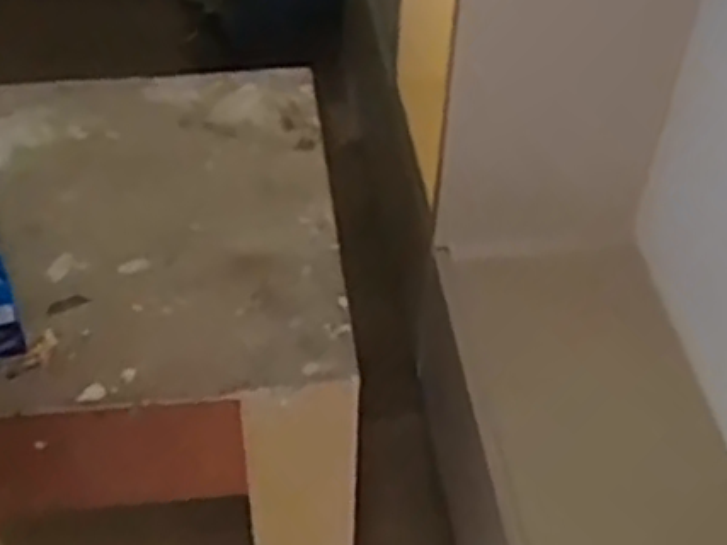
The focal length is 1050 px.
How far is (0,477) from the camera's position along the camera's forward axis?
54.22 inches

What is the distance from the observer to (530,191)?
1.612m

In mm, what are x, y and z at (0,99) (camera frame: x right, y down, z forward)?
(-550, -262, 1566)

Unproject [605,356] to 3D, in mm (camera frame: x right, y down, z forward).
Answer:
(383, 134, 1679)

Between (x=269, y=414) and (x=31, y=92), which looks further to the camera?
(x=31, y=92)

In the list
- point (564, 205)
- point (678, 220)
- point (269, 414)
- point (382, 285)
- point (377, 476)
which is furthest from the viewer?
point (382, 285)

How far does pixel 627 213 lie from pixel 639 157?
4.60 inches

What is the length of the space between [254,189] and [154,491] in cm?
42.6

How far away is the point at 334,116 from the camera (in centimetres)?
253.4

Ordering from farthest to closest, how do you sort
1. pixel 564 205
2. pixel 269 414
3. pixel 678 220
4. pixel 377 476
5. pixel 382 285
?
1. pixel 382 285
2. pixel 377 476
3. pixel 564 205
4. pixel 678 220
5. pixel 269 414

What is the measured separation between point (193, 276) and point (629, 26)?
609 millimetres

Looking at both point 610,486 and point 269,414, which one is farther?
point 610,486

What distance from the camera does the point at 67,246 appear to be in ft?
4.244

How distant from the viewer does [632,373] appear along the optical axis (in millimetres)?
1664

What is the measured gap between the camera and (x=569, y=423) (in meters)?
1.736

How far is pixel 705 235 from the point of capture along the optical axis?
1.287 m

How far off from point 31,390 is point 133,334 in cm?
13.6

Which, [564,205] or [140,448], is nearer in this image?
[140,448]

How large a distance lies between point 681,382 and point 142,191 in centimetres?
87.0

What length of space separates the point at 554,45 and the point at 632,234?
12.49 inches

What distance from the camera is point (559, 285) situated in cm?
168.1

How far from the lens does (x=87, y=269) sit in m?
1.287

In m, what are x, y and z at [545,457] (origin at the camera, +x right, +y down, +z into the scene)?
(0.302, 0.307, 1.751)
